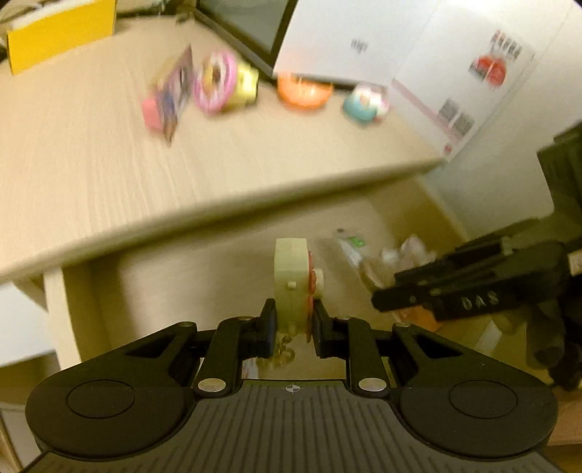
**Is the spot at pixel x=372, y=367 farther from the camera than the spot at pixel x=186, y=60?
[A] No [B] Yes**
A

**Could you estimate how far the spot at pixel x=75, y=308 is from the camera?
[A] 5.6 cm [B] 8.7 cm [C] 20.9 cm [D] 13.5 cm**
D

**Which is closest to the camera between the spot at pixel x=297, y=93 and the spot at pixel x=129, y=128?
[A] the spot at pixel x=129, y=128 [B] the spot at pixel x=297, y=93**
A

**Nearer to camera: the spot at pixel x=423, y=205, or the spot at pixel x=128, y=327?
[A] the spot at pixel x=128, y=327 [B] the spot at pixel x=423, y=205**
A

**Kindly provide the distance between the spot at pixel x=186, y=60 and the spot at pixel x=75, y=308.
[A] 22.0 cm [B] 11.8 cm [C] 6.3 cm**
A

